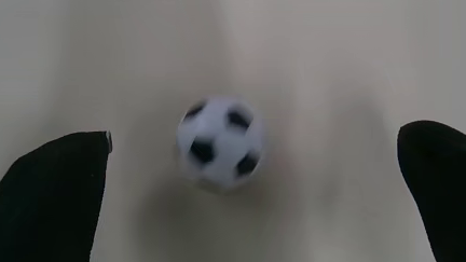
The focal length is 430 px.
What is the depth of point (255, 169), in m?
0.118
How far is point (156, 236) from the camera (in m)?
0.107
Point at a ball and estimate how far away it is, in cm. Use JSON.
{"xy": [219, 142], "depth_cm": 11.7}
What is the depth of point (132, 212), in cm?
10.8
